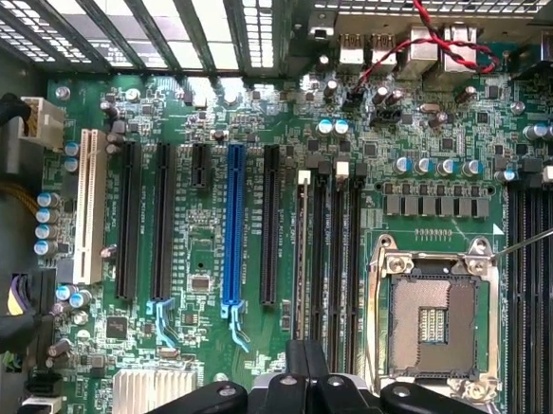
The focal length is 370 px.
* **range to the spot at (473,212):** 0.216m.
* **the bare CPU socket near (433,317) z-depth:** 0.215m.
* **the ram near (303,256) depth (from camera):** 0.215m.
* **the spot at (548,27) depth from viewpoint:** 0.194m.
* **depth of the spot at (123,261):** 0.209m.
